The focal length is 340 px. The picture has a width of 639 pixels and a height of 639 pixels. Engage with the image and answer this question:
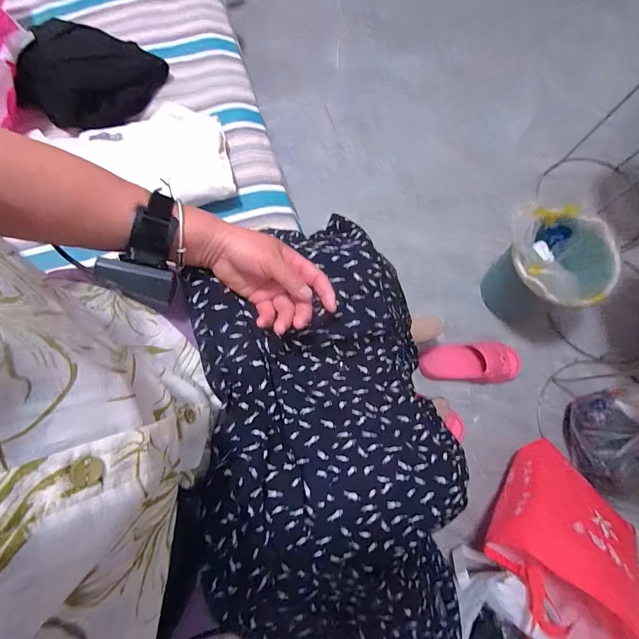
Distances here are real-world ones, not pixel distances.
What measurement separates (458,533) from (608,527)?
1.038 ft

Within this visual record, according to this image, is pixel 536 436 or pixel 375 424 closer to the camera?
pixel 375 424

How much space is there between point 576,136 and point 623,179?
0.844 ft

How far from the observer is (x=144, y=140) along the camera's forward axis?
53.7cm

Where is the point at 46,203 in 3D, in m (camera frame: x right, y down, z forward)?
(-0.222, -0.094, 0.276)

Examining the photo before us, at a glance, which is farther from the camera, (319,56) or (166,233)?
(319,56)

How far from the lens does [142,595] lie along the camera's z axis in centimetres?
18.9

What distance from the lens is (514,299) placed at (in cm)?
100.1

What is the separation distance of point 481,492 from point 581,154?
1.22 metres

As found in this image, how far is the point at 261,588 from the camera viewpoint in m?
0.30

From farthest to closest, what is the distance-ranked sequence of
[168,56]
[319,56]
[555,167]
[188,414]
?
[319,56] → [555,167] → [168,56] → [188,414]

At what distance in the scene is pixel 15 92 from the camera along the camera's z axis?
0.52m

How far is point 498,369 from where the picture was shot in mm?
918

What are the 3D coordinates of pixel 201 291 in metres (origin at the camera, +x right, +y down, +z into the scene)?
(-0.128, -0.031, 0.368)

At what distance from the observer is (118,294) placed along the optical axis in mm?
345

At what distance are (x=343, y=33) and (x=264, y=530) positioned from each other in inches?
74.01

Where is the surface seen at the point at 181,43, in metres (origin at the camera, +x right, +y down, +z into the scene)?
(-0.251, -0.503, 0.619)

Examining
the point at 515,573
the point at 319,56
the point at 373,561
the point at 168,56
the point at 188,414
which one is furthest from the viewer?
the point at 319,56

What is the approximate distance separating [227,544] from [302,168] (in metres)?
1.18

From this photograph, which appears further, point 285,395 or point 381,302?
point 381,302

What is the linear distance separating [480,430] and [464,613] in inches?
16.83

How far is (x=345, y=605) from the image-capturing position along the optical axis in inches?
14.53

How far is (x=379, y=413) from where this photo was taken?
39.8cm
